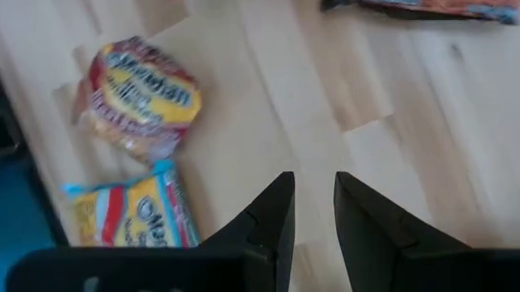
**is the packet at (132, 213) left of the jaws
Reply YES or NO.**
YES

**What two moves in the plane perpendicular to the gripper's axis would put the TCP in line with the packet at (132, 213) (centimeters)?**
The sideways and vertical offset from the gripper's axis to the packet at (132, 213) is 15 centimeters left and 11 centimeters down.

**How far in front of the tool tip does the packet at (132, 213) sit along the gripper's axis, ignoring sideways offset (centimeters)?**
The fingertips would come level with the packet at (132, 213) after a forward move of 14 centimeters.

